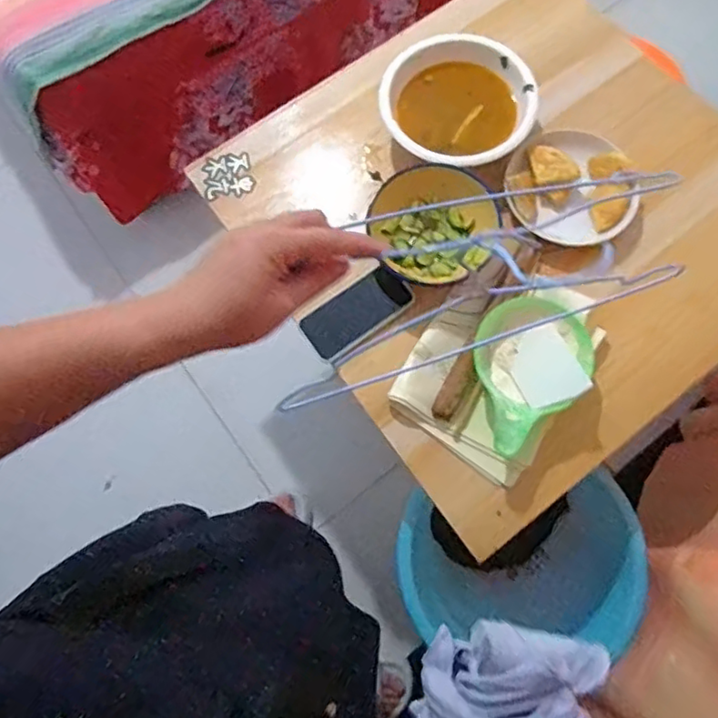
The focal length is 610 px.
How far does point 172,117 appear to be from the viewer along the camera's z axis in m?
1.264

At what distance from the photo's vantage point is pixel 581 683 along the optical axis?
0.447 meters

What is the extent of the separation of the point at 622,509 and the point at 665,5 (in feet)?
5.079

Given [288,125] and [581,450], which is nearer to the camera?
[581,450]

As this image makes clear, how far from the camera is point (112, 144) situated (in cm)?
123.7

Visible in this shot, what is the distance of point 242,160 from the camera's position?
3.028 ft

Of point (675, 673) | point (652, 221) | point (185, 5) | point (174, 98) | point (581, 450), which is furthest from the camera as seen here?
point (174, 98)

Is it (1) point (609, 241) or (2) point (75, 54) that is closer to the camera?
(1) point (609, 241)

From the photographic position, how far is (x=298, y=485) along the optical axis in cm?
136.8

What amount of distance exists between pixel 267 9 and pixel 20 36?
17.75 inches

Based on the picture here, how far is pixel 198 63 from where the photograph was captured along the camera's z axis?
1200 mm

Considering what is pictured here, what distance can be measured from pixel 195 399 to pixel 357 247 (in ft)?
3.470

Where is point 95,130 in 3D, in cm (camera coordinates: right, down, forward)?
(-51.5, -44.9, 119.3)

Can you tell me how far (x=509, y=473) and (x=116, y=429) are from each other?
2.970 feet

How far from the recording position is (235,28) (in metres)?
1.187

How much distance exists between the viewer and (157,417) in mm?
1361

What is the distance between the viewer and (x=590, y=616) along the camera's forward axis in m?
0.873

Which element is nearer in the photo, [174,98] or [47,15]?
[47,15]

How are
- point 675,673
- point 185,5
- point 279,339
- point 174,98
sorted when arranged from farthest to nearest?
1. point 279,339
2. point 174,98
3. point 185,5
4. point 675,673

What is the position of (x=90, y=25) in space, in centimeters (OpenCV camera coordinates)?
(-46.8, -58.2, 104.9)

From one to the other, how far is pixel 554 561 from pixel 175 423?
0.833 m

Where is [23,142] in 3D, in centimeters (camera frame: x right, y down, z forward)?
(-85.2, -55.4, 156.1)

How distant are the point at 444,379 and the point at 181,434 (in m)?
0.777
